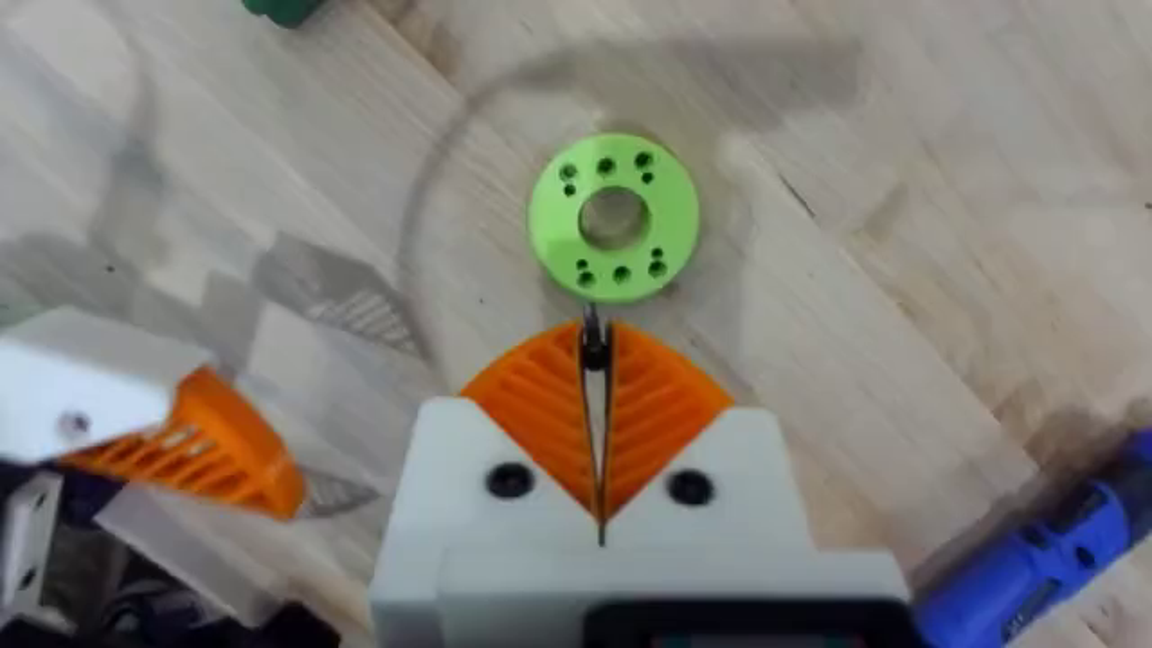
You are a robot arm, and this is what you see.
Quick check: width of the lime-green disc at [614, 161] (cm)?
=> 8.8 centimeters or so.
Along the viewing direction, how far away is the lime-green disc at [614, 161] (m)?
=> Close to 0.333 meters.
